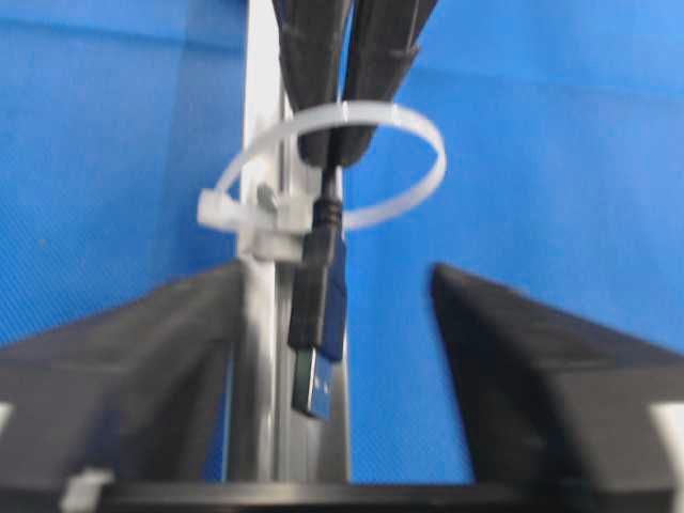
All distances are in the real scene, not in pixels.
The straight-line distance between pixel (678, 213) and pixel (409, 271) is 4 inches.
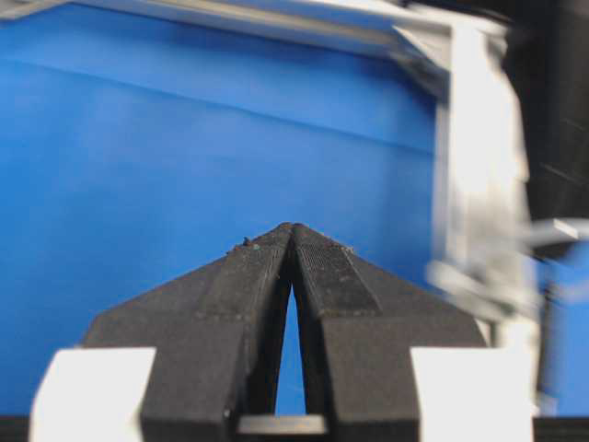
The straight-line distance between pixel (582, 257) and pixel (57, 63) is 10 inches.
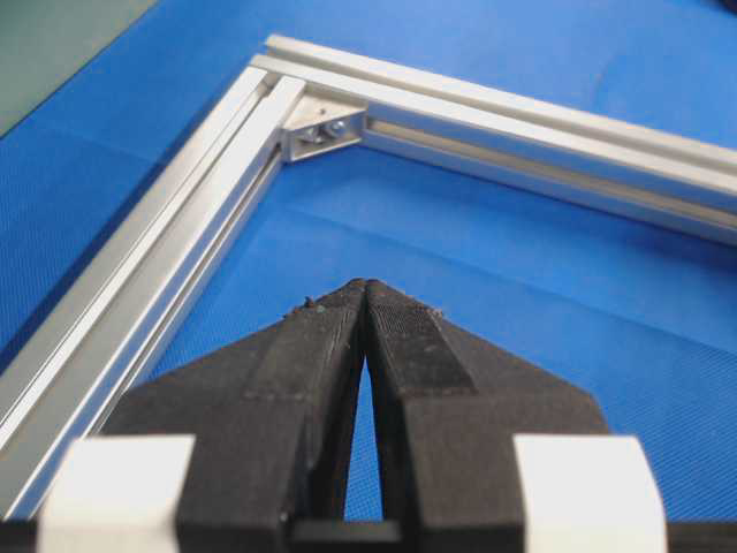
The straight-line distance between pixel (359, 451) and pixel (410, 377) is 6 inches.
